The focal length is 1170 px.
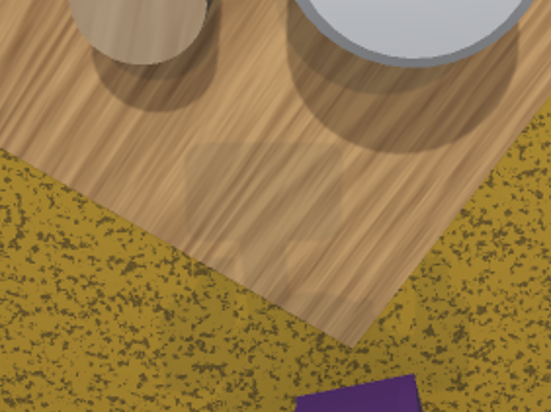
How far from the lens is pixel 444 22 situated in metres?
0.31

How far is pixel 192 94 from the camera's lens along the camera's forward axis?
44.1 centimetres

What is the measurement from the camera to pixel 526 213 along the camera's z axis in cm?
45.8

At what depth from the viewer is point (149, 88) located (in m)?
0.44

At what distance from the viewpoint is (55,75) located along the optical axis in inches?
17.37

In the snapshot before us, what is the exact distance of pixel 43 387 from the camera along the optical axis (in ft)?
1.65
